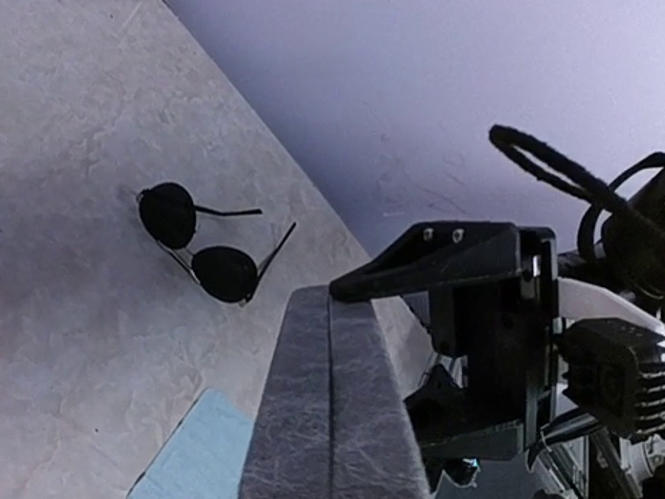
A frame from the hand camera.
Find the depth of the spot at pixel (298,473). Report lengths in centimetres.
It's 8.4cm away.

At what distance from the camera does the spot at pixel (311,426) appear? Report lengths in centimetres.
About 10.0cm from the camera.

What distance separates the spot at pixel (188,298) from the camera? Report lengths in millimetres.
Its depth is about 452mm.

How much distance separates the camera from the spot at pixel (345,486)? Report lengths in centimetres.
It's 8.1cm away.

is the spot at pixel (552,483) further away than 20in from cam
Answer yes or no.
Yes

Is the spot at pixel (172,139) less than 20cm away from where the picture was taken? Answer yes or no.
No

